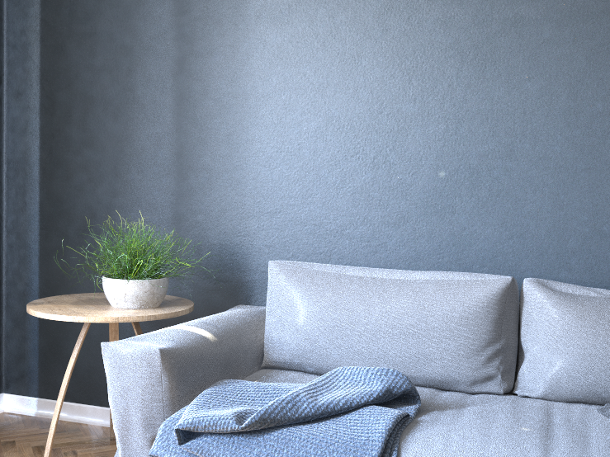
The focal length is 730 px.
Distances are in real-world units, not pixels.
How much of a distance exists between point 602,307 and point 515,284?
0.91 feet

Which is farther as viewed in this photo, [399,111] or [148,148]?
[148,148]

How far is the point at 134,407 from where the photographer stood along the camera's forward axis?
82.2 inches

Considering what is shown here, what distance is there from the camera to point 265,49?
9.50 feet

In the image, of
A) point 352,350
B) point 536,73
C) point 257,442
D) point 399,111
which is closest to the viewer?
point 257,442

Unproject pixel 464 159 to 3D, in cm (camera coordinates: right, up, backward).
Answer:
(58, 25, -266)

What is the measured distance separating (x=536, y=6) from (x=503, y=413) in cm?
141

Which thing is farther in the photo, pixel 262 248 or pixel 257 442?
pixel 262 248

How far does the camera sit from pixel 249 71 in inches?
115

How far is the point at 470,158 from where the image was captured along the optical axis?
265 centimetres

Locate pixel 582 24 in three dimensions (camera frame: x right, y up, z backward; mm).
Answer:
(955, 703, -2511)

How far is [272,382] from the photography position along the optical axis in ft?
7.80

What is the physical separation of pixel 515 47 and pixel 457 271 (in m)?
0.83

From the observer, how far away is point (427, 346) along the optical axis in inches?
91.5

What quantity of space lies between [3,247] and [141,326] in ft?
2.54

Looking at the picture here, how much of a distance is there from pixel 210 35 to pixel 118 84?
462 mm

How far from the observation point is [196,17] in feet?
9.81

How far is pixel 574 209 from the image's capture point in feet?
8.33

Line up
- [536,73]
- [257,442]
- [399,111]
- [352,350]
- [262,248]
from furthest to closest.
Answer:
[262,248] > [399,111] > [536,73] > [352,350] > [257,442]

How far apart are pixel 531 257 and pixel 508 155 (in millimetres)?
375

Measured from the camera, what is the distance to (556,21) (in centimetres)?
254

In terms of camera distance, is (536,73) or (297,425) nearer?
(297,425)

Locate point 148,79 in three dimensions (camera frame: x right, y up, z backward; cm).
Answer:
(-65, 62, -307)
